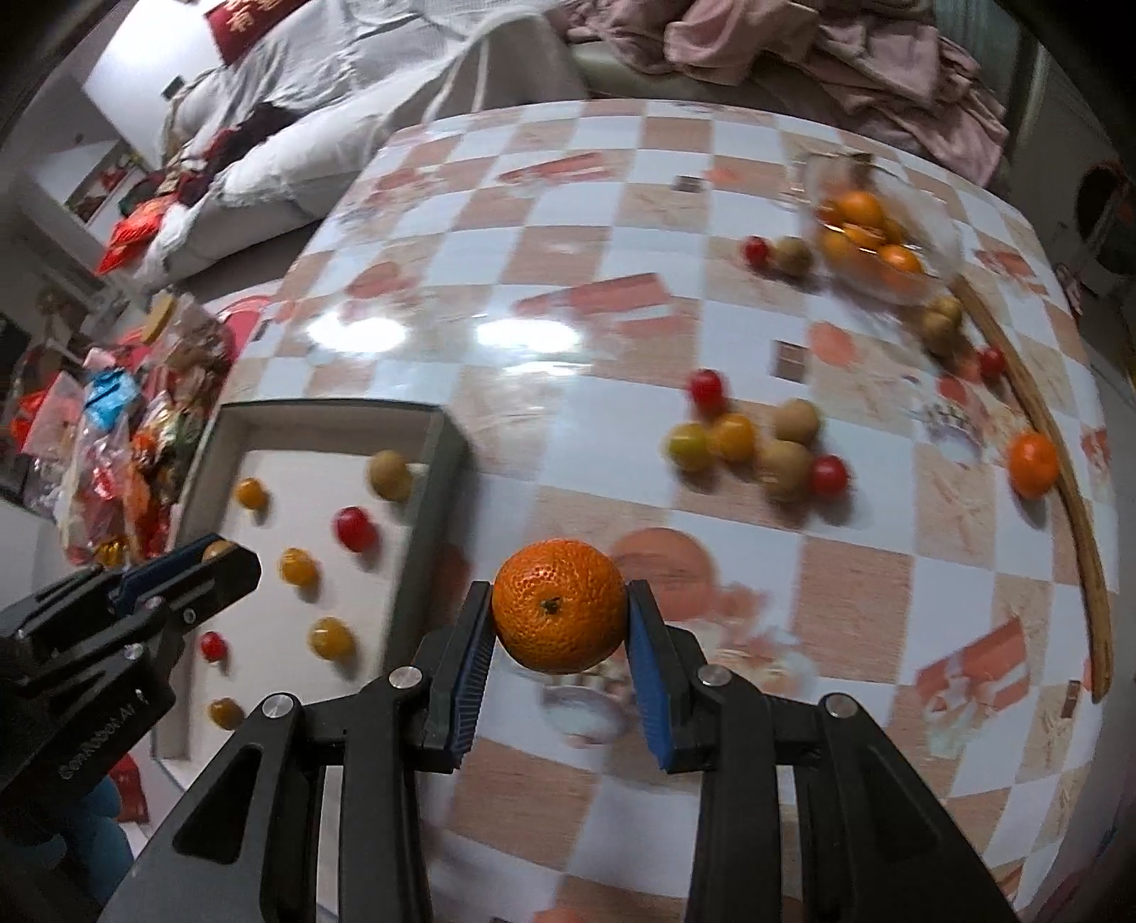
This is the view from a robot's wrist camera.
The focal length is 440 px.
Input: How wide should I open the fingers to get around the orange located at (x=558, y=594)?
Output: Approx. 3.4 centimetres.
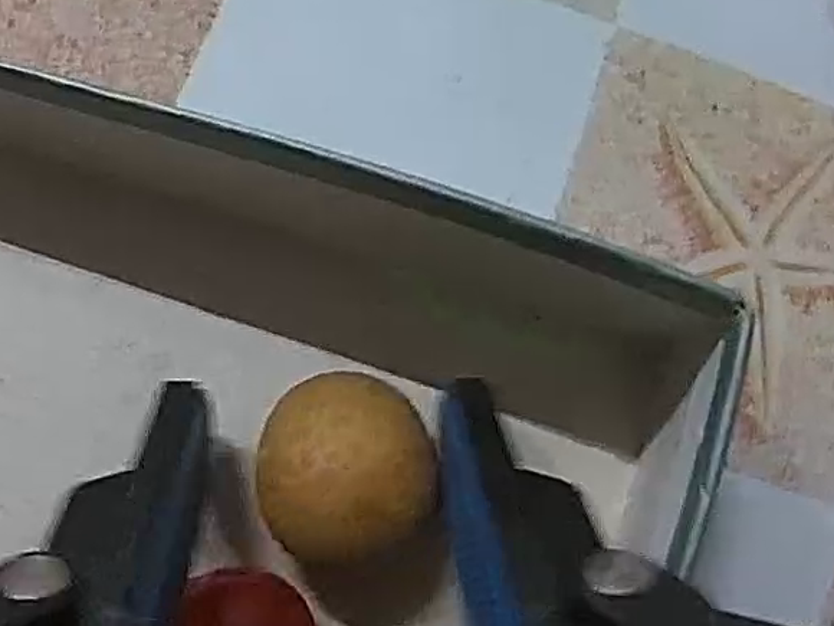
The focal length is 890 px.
Input: How wide should I open the fingers to get around the brown round fruit located at (x=344, y=466)?
Output: Approx. 2.4 centimetres.
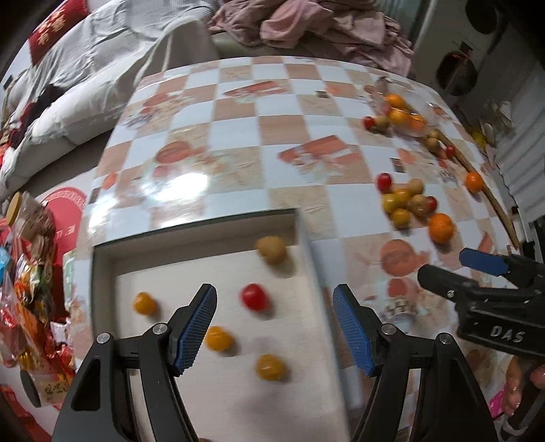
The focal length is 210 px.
Input: How wide should I open the fingers to get around the red tomato located at (x=254, y=298)?
Output: Approx. 1.9 centimetres.
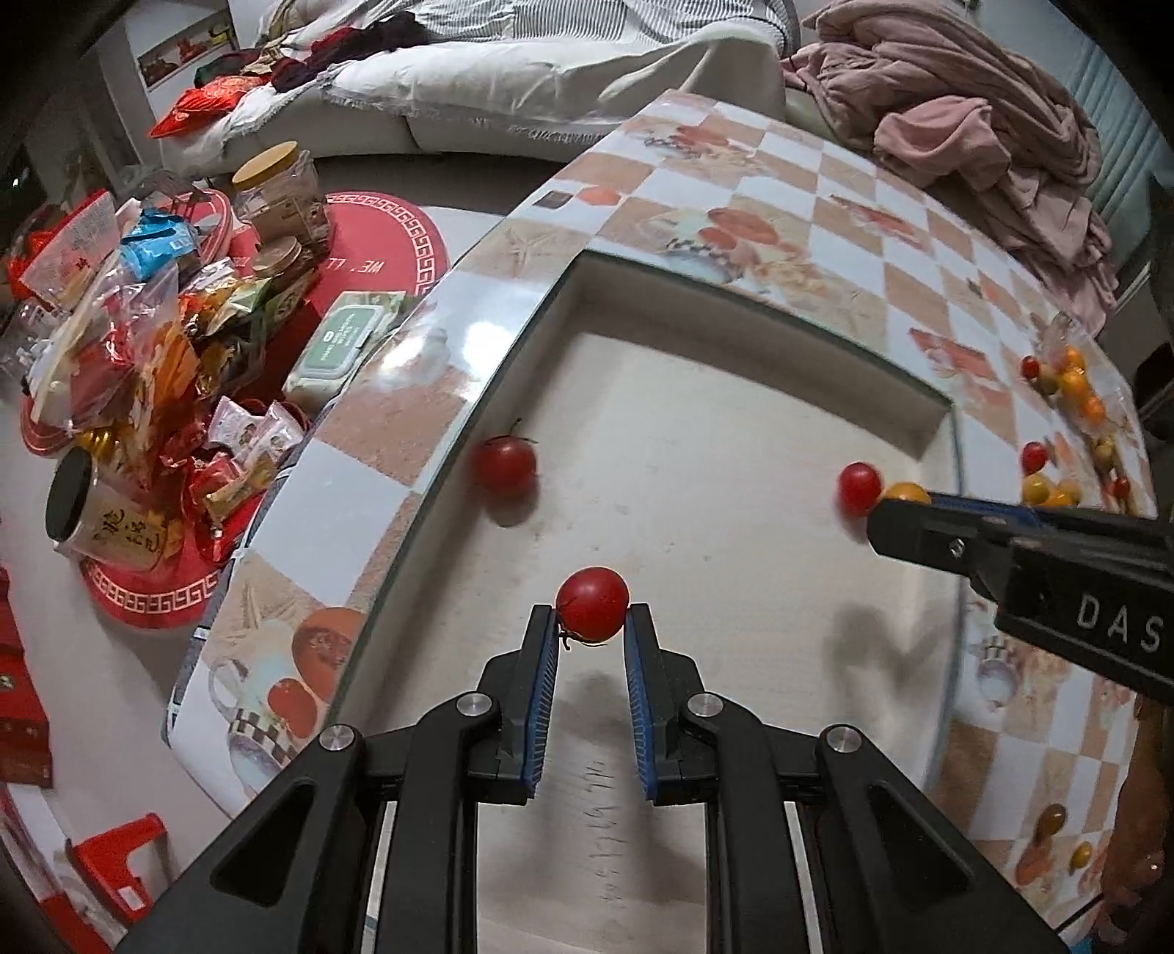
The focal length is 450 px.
Input: How wide should I open the fingers to get around the glossy red cherry tomato located at (x=503, y=465)?
Output: Approx. 2.4 centimetres.
